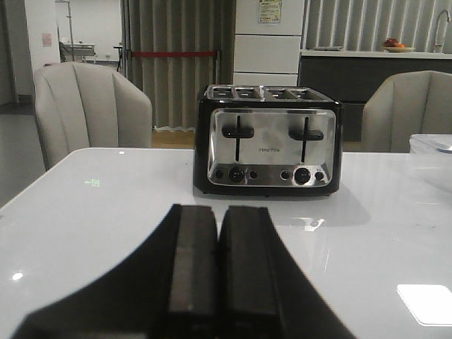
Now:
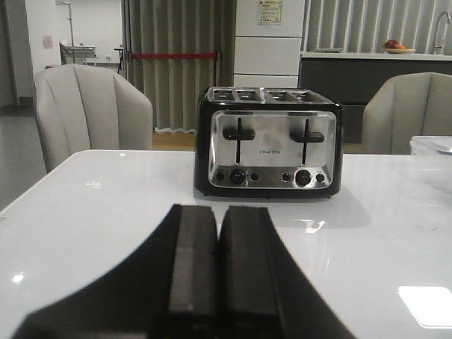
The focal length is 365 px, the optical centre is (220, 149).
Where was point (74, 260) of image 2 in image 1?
[73, 258]
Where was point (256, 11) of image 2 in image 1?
[256, 9]
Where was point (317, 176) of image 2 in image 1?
[316, 174]
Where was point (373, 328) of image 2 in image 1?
[372, 326]
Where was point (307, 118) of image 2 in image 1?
[306, 116]
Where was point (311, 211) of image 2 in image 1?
[310, 209]
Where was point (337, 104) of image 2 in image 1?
[336, 102]
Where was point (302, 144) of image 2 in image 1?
[301, 142]
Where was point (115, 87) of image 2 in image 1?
[114, 85]
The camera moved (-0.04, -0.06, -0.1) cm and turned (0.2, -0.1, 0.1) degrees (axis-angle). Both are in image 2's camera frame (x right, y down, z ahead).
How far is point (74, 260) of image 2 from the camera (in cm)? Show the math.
Same point in image 1: (73, 258)
Lens distortion: small
With the camera's turn undone = (73, 258) rotated by (-0.2, 0.1, -0.1) degrees = (74, 260)
Parallax in x = 74 - 74 = 0 px, too small to triangulate
Estimated depth ~ 46.5 cm
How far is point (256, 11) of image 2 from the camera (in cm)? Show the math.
Same point in image 1: (256, 9)
Lens distortion: small
With the camera's turn undone = (256, 9) rotated by (-0.2, 0.1, -0.1) degrees = (256, 10)
Parallax in y = 10 - 11 = -1 px, too small to triangulate
Estimated depth ~ 317.3 cm
